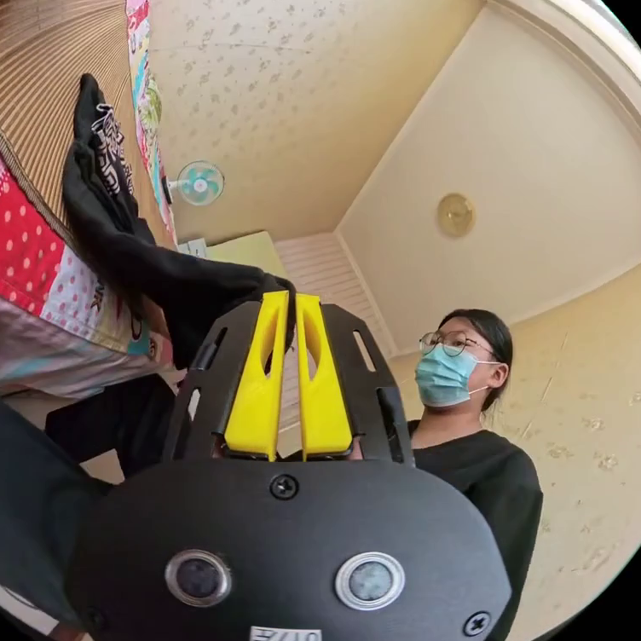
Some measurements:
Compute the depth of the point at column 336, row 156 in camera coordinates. Around 254.2 cm.
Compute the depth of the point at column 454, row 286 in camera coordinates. Around 278.9 cm.
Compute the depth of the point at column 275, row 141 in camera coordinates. Around 197.5 cm.
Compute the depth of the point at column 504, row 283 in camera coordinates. Around 223.2 cm.
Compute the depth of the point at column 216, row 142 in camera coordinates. Around 168.9 cm.
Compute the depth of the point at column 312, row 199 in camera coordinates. Around 320.9 cm.
